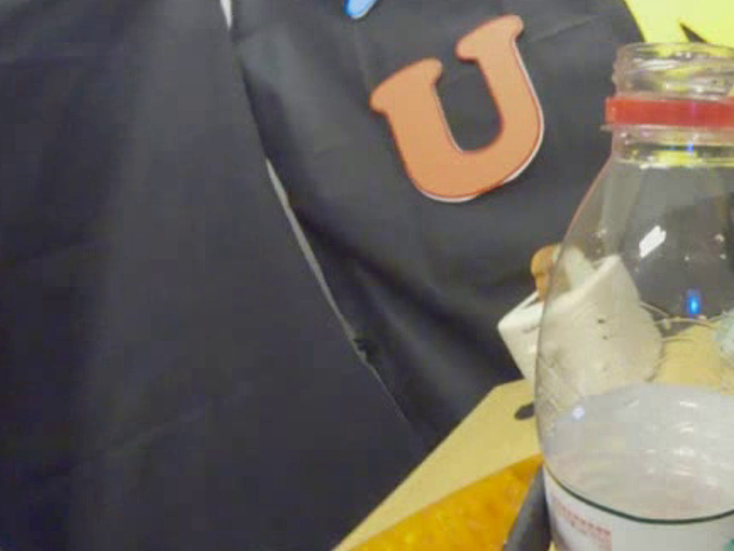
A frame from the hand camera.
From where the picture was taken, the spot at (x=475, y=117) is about 0.903 m away.
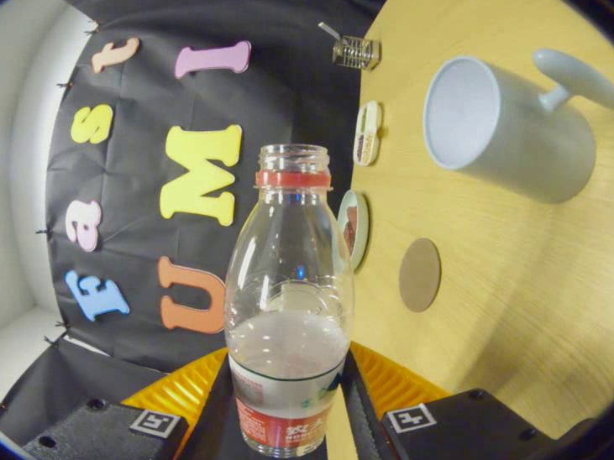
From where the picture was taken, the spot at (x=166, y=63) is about 0.778 m away.
